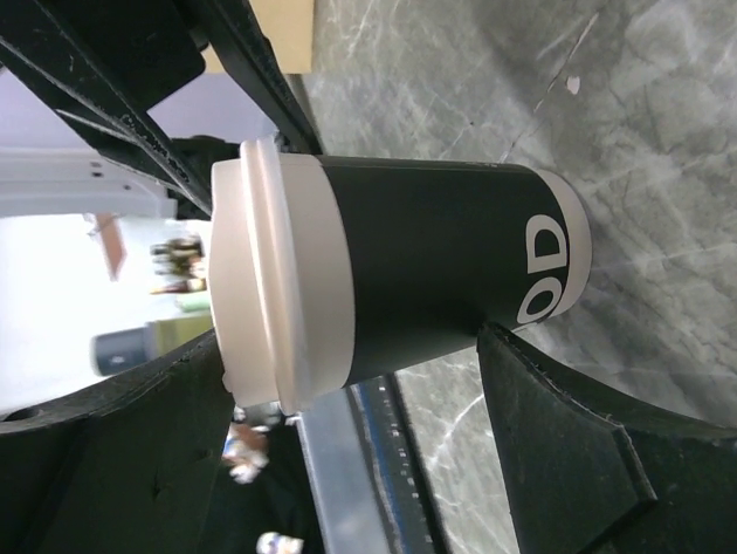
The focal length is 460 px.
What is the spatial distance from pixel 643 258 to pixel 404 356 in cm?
8.1

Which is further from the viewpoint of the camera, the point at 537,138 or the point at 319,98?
the point at 319,98

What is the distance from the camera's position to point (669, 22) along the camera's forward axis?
123mm

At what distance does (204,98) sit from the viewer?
0.753m

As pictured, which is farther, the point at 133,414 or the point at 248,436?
the point at 248,436

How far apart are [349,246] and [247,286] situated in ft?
0.090

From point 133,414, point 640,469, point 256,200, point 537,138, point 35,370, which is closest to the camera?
point 640,469

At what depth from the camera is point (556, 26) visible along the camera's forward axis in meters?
0.161

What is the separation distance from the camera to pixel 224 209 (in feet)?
0.396

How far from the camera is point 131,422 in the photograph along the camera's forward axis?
0.265 ft

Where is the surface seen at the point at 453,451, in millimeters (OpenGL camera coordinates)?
(53, -109, -287)

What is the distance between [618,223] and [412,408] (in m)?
0.230

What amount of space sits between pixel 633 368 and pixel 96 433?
0.153m

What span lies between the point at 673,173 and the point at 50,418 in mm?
156

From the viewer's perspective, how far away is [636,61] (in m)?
0.134

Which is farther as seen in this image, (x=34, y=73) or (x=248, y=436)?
(x=248, y=436)

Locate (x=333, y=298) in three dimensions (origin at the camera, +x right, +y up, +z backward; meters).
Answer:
(-0.009, -0.005, -0.118)

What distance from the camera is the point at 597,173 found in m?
0.154

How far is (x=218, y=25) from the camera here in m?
0.155

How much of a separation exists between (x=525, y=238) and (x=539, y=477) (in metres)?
0.077

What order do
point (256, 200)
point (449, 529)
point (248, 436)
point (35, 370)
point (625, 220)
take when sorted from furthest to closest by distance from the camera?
point (35, 370) → point (248, 436) → point (449, 529) → point (625, 220) → point (256, 200)

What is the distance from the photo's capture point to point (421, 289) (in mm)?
129

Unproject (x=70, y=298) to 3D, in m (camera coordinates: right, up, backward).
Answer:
(-1.684, -0.119, -2.616)
